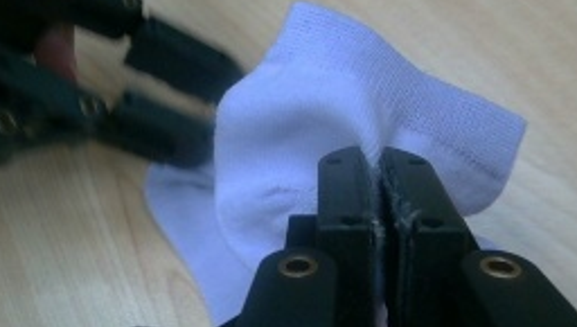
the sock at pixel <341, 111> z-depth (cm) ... 10.2
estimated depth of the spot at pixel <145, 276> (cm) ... 17.7
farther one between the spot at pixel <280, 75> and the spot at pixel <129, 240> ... spot at pixel <129, 240>
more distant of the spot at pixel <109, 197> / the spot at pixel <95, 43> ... spot at pixel <95, 43>
